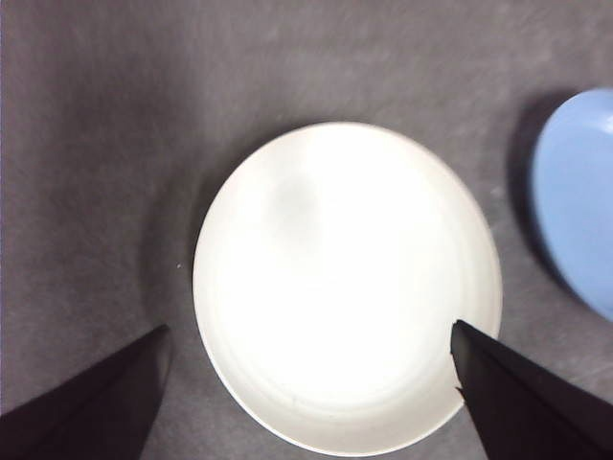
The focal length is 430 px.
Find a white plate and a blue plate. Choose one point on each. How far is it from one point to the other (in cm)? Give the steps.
White plate: pixel (346, 249), depth ~ 29.7 cm
Blue plate: pixel (571, 179), depth ~ 36.5 cm
Offset in the image plane ~ 20.1 cm
Depth offset = 36.5 - 29.7 = 6.8 cm
Total distance = sqrt(offset in the image plane**2 + depth offset**2) = sqrt(20.1**2 + 6.8**2) = 21.2 cm
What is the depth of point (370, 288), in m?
0.297
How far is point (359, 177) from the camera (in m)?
0.307
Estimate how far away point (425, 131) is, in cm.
33.6
